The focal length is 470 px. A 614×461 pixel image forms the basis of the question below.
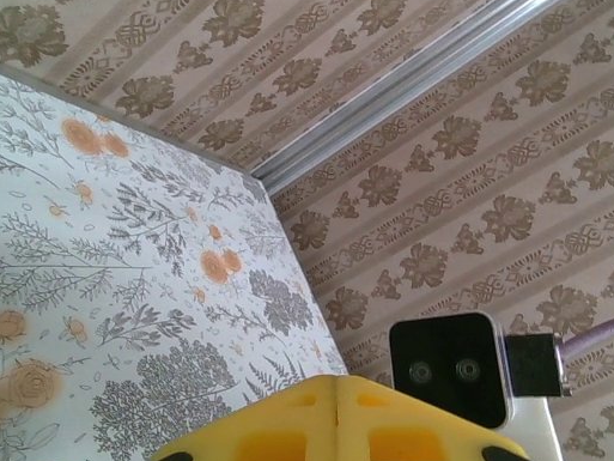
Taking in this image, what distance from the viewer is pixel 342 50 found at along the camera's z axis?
2.012 feet

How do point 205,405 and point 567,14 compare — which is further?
point 567,14

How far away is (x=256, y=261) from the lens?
0.599 meters

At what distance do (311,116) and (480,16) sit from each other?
28.3 centimetres

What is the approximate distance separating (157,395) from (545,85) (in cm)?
61.2

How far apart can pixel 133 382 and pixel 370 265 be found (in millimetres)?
432

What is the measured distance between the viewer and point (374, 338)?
690 mm

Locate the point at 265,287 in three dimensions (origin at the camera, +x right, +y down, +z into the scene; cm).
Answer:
(-5.1, 7.1, 58.0)

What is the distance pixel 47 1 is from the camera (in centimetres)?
40.0

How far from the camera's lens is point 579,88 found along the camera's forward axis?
0.605m

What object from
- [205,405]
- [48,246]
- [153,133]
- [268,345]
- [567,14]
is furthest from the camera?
[567,14]

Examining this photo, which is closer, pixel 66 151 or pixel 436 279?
pixel 66 151

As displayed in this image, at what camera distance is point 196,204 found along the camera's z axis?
0.551 meters

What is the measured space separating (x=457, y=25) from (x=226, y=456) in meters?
0.718

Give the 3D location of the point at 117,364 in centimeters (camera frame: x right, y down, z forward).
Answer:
(-13.6, 9.7, 34.1)

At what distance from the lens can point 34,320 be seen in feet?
1.003

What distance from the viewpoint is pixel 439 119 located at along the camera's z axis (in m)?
0.689

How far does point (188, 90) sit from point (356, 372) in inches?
17.98

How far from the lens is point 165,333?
39.7cm

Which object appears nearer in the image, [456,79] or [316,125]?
[456,79]

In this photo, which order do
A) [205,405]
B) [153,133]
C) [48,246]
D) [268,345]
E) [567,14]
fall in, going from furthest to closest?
[567,14], [153,133], [268,345], [205,405], [48,246]

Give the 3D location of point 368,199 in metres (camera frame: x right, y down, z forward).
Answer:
(0.096, -0.049, 0.725)

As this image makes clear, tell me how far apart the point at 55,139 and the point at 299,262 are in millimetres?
430
